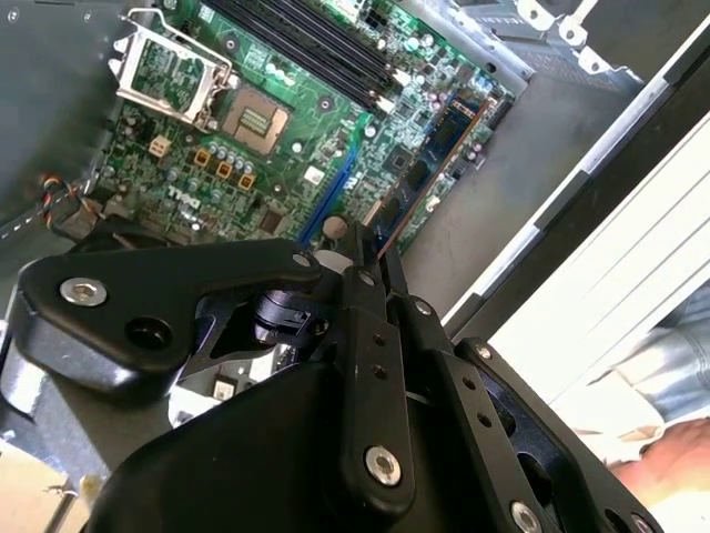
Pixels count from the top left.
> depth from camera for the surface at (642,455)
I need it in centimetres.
70.7 centimetres
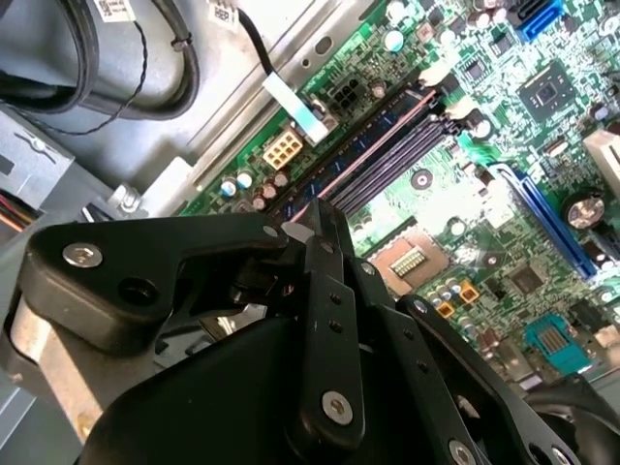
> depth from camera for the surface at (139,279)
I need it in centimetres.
7.1 centimetres
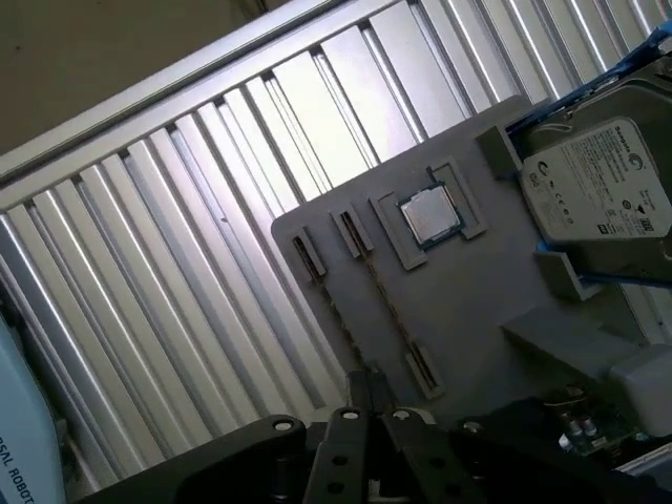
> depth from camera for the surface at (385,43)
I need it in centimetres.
29.6 centimetres
